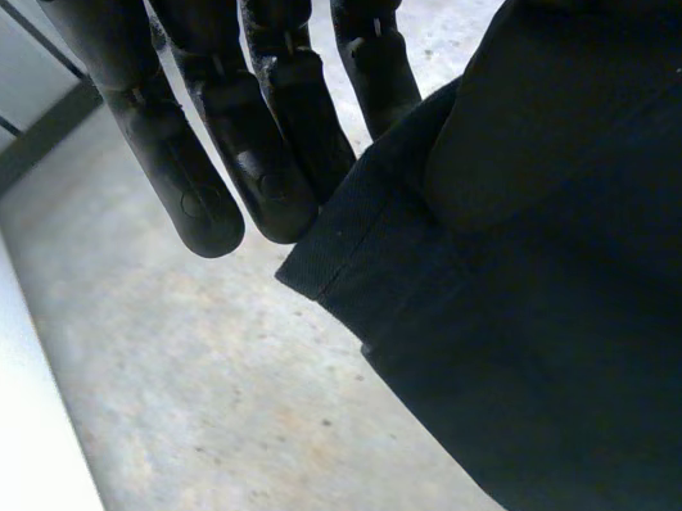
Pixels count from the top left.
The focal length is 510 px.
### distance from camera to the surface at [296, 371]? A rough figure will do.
The camera is 26 in from the surface at [296, 371].

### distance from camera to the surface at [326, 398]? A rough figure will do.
The camera is 25 in from the surface at [326, 398].

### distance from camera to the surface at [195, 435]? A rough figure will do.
The camera is 27 in from the surface at [195, 435].

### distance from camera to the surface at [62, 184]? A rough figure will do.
The camera is 45 in from the surface at [62, 184].

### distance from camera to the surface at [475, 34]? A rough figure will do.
The camera is 33 in from the surface at [475, 34].

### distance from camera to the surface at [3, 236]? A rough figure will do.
The camera is 44 in from the surface at [3, 236].

